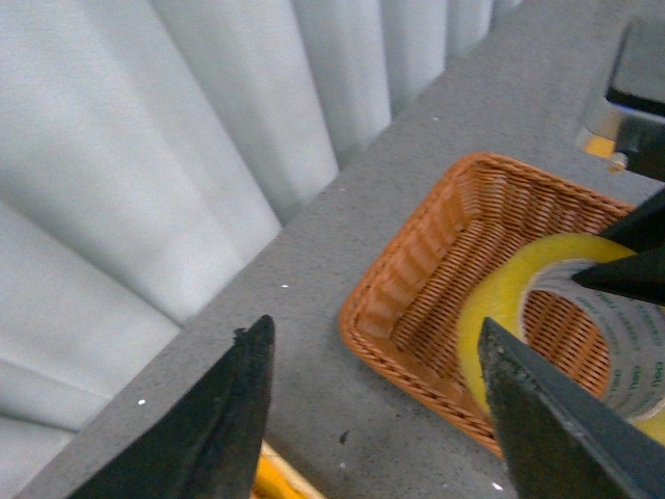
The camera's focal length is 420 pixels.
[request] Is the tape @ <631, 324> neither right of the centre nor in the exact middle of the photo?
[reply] no
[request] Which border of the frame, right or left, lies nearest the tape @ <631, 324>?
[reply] right
